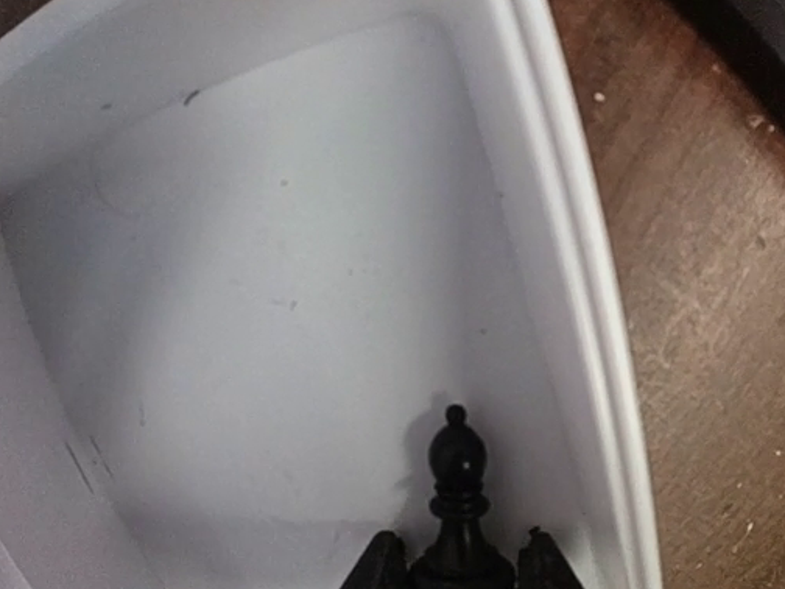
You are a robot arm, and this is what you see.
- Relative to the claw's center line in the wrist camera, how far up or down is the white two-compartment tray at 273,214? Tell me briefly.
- Estimate: 64 mm up.
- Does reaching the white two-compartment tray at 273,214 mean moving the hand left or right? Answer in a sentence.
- For the white two-compartment tray at 273,214, it's left.
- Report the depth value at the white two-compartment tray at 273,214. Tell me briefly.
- Depth: 81 mm.
